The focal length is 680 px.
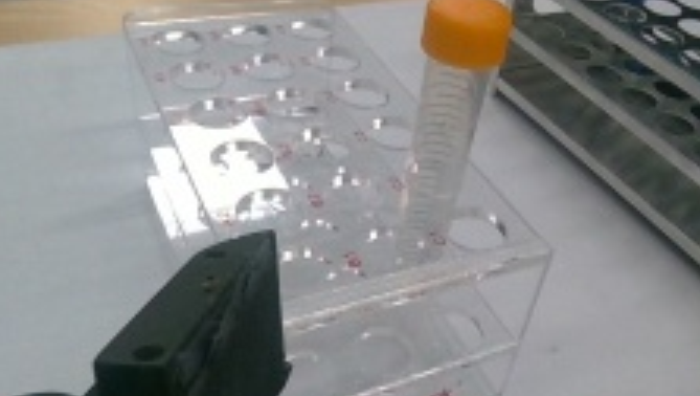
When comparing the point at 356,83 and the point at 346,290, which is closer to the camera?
the point at 346,290

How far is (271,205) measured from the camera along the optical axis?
0.599 ft

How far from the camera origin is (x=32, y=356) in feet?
0.733

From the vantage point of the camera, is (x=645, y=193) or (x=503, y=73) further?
(x=503, y=73)

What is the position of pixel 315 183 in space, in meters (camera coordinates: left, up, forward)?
(0.009, 0.004, 0.191)

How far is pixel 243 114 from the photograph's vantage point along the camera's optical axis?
21.6cm

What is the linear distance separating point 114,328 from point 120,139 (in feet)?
0.369

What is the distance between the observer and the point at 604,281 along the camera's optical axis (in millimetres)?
268

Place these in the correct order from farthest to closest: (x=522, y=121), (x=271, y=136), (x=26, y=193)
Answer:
(x=522, y=121), (x=26, y=193), (x=271, y=136)

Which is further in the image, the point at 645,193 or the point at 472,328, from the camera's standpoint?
the point at 645,193

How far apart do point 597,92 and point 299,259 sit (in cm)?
19.4

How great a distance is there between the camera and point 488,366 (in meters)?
0.195

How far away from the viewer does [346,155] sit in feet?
0.666

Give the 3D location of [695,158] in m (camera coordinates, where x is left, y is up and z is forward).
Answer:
(-0.142, 0.017, 0.267)

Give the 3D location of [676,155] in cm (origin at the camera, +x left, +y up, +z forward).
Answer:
(-13.5, 1.8, 26.9)

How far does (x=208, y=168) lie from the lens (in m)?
0.194

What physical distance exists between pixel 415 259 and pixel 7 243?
0.169 meters

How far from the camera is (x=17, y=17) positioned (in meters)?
0.447

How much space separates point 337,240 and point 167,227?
12.0 cm

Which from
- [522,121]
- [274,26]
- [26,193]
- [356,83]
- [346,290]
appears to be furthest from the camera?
[522,121]

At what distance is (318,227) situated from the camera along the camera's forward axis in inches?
6.97

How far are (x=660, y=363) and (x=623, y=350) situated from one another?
1.4 cm

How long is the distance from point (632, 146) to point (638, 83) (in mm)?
30
